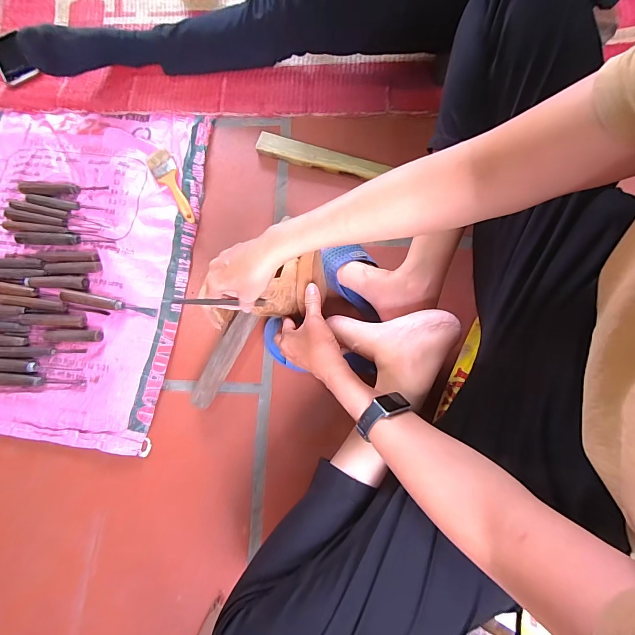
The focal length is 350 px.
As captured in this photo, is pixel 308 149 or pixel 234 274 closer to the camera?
pixel 234 274

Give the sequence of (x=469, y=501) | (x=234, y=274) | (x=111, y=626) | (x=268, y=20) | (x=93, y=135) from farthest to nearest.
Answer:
(x=93, y=135), (x=268, y=20), (x=111, y=626), (x=234, y=274), (x=469, y=501)

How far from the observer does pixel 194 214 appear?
634 mm

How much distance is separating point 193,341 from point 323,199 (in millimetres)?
338

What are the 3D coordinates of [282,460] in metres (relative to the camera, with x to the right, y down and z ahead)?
(-0.054, 0.219, 0.539)

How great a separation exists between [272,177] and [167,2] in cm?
51.2

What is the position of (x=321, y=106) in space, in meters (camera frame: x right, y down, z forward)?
(0.009, -0.411, 0.686)

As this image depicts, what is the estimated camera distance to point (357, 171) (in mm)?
633

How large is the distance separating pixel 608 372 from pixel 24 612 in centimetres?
79.9

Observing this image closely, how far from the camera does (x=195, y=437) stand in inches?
22.00

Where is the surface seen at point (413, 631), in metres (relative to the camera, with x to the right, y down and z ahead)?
(0.087, 0.284, 0.318)

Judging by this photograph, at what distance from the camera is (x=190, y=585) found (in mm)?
505

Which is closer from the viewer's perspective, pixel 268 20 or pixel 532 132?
pixel 532 132

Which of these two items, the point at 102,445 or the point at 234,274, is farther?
the point at 102,445

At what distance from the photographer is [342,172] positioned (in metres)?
0.639

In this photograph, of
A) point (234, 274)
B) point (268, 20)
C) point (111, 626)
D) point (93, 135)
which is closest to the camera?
point (234, 274)

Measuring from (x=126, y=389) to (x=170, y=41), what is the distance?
2.096ft

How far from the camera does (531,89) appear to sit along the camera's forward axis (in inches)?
14.94

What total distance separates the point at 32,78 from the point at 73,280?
478 millimetres

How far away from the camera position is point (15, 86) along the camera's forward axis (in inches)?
28.96

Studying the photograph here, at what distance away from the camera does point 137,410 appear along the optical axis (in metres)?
0.567

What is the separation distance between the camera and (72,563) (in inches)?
20.70

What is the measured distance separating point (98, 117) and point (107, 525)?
0.745 m
